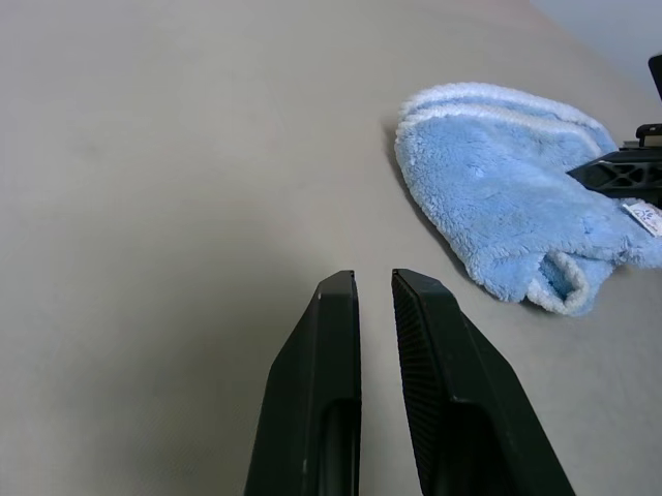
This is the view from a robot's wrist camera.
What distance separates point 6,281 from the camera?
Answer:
Close to 12.0 cm.
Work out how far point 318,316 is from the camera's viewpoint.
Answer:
Its depth is about 7.3 cm.
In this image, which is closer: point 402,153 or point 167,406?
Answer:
The nearer one is point 167,406.
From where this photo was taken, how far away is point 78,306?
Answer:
Depth: 12.3 cm.
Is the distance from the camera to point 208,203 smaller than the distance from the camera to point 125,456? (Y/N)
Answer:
N.
